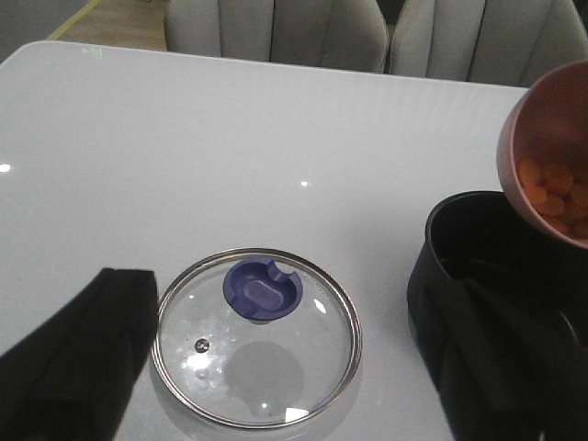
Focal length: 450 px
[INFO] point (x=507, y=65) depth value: 1118 millimeters.
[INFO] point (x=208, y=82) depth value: 739 millimeters.
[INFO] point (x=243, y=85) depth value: 745 millimeters.
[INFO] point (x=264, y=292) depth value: 349 millimeters.
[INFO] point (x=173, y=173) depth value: 540 millimeters.
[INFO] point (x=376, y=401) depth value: 349 millimeters.
